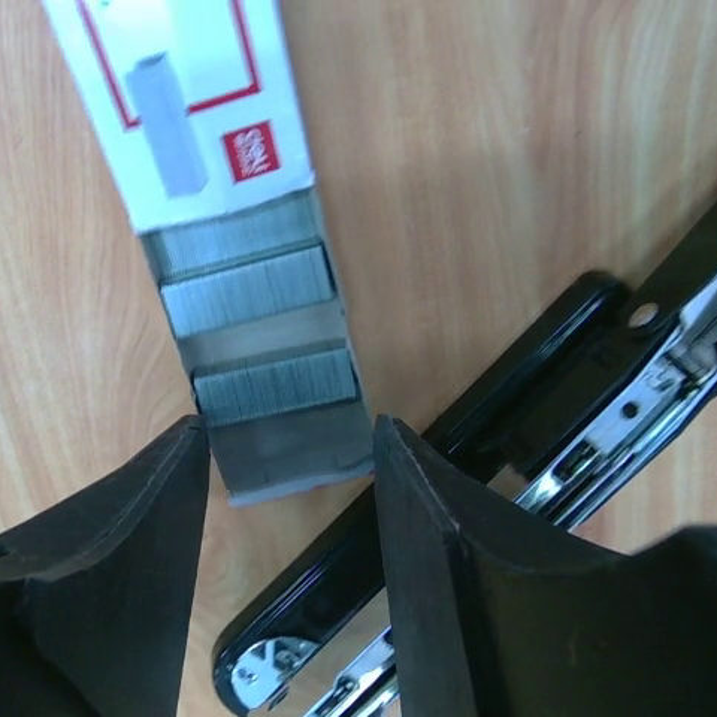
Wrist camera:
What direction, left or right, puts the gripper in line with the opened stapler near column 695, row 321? right
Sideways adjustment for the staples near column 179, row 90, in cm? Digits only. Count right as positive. -1.4
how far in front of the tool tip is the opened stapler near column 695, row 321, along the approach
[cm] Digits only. 0.7
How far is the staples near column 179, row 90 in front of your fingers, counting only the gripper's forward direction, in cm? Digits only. 2.9
